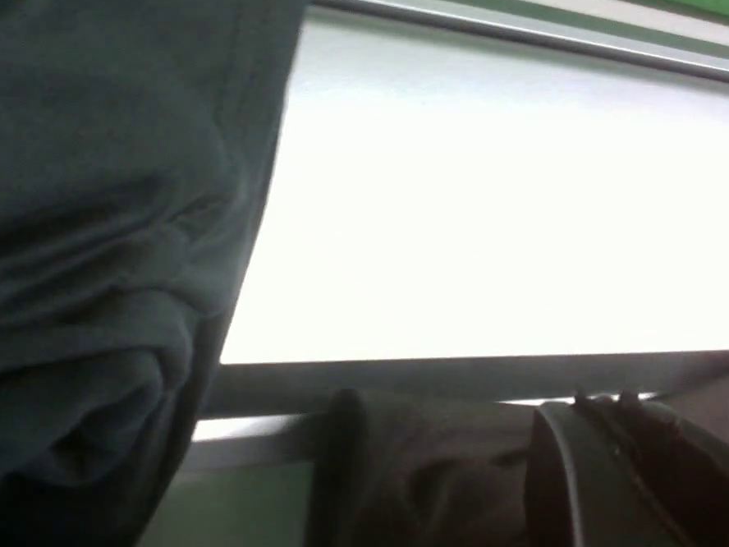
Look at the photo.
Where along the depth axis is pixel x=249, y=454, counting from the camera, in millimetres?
Around 158 millimetres.
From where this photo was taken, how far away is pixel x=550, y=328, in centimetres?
20.3 centimetres or so.
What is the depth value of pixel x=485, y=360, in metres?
The depth is 0.190 metres.
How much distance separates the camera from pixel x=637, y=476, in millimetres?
Approximately 98 millimetres.
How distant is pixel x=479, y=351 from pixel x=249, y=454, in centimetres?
Roughly 6.5 centimetres in a straight line.
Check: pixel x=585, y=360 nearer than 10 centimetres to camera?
No.
